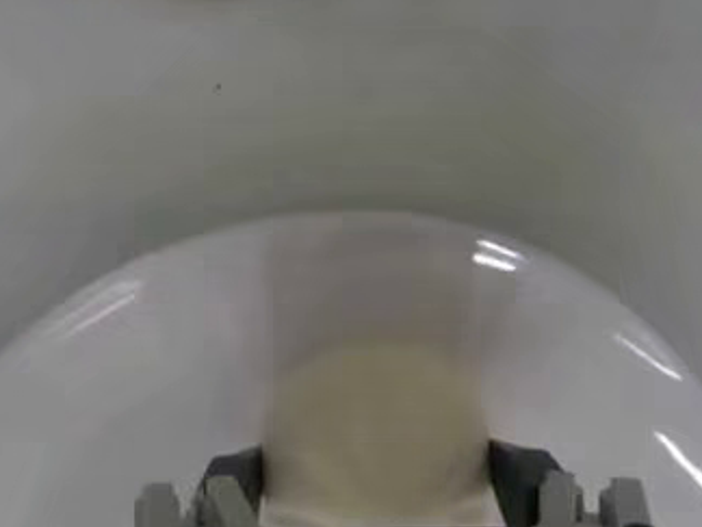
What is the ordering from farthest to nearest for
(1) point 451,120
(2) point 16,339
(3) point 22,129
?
(1) point 451,120, (3) point 22,129, (2) point 16,339

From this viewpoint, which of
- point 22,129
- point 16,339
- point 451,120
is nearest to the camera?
point 16,339

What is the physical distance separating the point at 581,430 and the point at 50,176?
20.7 centimetres

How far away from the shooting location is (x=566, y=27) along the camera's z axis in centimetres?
27.3

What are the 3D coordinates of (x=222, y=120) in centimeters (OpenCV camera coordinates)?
(-4.5, -5.0, 25.1)

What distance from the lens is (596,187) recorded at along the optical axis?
0.898ft

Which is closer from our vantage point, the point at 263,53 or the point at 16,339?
the point at 16,339

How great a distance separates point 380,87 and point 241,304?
0.094 metres

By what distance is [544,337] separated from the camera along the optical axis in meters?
0.250

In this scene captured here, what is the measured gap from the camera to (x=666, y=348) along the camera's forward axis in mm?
252

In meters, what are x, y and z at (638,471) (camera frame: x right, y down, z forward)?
(0.106, 0.077, 0.260)

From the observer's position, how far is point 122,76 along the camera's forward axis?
246 millimetres

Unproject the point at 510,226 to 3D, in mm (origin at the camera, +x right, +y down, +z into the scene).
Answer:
(59, -13, 268)

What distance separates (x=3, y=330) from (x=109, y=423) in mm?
50

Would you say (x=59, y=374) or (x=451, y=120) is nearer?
(x=59, y=374)

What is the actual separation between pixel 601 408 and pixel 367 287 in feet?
0.320

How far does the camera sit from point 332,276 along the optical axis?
23.7 centimetres

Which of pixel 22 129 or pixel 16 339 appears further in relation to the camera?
pixel 22 129

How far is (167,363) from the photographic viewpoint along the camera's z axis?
0.229 meters

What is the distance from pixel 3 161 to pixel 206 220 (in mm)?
70

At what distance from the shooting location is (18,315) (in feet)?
0.783

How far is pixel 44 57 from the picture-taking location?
9.53 inches

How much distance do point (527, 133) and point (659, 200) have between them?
0.195ft
